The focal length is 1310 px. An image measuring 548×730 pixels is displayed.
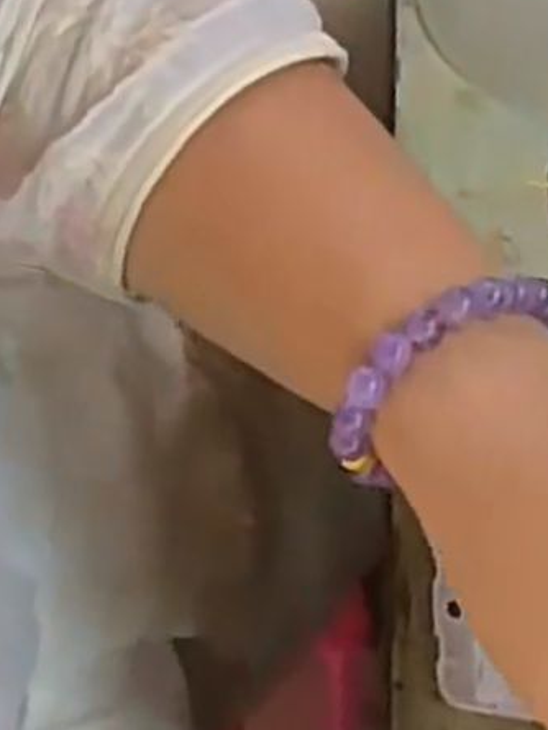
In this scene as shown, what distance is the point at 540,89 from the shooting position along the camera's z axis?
374 millimetres

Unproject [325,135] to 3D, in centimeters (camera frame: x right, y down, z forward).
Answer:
(1.2, -5.6, 31.2)

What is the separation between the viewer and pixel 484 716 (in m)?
0.326

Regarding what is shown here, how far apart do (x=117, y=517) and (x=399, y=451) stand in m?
0.165

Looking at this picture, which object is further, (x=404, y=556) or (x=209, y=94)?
(x=404, y=556)

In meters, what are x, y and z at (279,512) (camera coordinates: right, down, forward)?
(0.003, 0.053, 0.486)

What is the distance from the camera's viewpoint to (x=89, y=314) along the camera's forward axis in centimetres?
46.8

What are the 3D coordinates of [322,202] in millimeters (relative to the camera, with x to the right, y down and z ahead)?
(11, -37, 296)

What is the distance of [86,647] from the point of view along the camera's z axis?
385 mm

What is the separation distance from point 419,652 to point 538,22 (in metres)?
0.182

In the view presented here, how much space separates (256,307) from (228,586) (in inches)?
6.65

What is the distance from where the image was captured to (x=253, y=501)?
472 mm

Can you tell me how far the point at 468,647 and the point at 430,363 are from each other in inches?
3.83

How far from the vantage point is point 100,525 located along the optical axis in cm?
40.4

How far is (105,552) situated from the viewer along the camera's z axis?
40.2cm

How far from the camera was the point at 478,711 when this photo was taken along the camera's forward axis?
32.6 cm

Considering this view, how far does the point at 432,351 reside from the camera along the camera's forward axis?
25.7 centimetres

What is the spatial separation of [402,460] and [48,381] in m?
0.203
